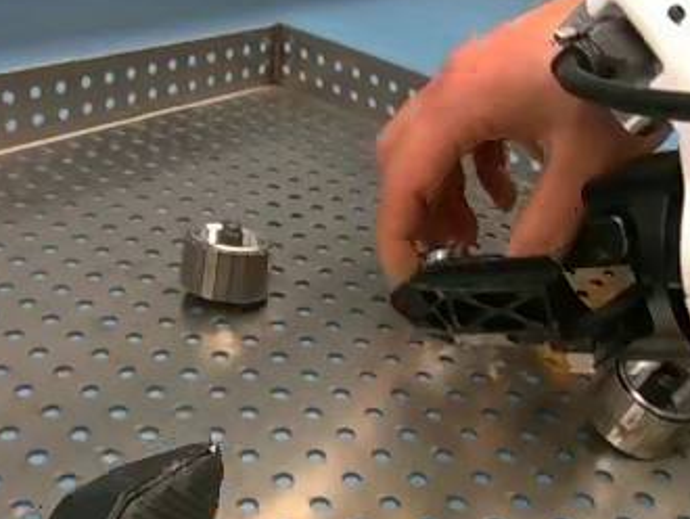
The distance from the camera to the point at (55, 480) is 9.3 inches.
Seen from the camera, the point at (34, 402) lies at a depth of 10.4 inches.
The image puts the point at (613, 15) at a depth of 8.6 inches.
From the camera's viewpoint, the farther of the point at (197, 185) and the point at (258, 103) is the point at (258, 103).
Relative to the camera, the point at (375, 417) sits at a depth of 10.7 inches.
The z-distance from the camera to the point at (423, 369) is 11.6 inches.
